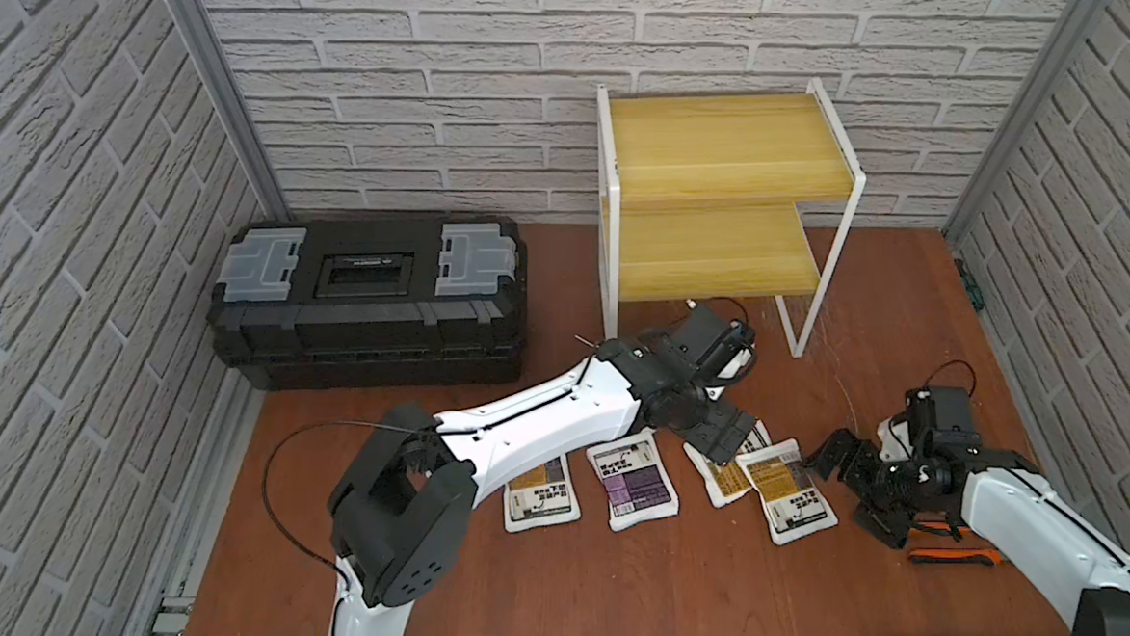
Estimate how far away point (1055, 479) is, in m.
1.001
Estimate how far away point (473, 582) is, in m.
0.857
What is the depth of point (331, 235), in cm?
97.5
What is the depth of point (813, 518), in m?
0.900
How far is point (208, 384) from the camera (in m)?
1.033
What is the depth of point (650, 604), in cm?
84.4
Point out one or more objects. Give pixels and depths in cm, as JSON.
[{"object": "black plastic toolbox", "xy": [297, 302], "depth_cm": 90.4}]
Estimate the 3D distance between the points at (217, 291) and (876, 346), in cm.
95.2
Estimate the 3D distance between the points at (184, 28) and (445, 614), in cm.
83.8
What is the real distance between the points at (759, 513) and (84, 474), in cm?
79.1
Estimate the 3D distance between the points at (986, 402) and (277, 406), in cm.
103.6
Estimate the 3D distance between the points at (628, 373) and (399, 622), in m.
0.285
